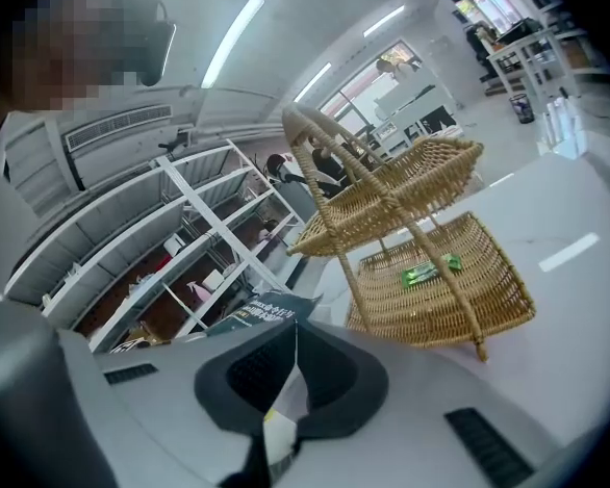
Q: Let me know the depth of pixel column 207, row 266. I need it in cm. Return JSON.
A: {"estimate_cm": 131.6}
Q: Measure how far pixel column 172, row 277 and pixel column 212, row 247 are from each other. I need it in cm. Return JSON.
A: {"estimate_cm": 47.0}
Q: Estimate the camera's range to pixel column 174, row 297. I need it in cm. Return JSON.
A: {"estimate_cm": 106.5}
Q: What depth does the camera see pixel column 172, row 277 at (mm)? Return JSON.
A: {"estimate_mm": 1106}
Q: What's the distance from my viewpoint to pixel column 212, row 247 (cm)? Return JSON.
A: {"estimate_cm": 140.5}
